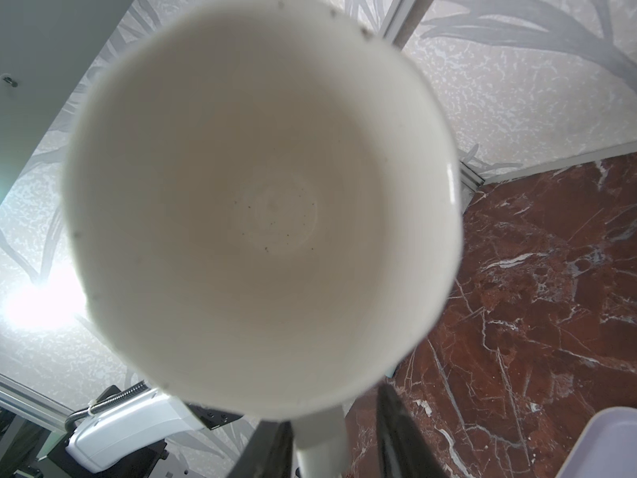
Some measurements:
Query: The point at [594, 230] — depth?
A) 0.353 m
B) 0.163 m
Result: A
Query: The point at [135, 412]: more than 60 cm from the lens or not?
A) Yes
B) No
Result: B
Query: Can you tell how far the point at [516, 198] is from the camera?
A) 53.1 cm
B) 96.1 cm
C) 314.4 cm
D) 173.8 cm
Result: A
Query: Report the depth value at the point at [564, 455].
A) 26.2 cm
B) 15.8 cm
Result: A
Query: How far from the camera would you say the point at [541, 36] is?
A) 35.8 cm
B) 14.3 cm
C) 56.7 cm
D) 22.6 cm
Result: A
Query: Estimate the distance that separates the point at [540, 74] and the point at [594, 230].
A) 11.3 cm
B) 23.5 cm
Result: B
